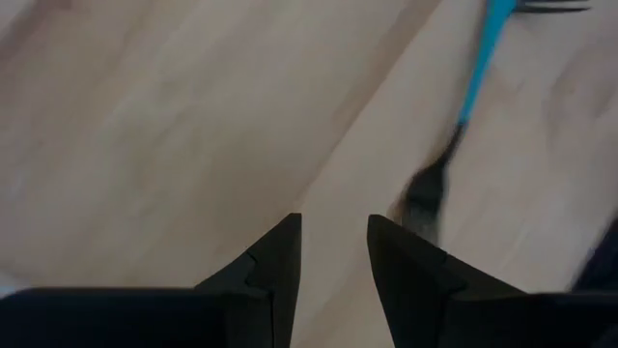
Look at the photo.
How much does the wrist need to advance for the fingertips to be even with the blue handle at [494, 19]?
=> 10.0 cm
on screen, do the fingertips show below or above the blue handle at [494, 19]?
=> Below
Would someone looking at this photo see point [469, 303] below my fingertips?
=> Yes
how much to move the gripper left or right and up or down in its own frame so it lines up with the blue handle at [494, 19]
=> Right 9.4 cm, up 8.0 cm
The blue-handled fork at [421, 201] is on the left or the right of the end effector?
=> Right
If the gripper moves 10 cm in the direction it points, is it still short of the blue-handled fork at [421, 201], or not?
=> No
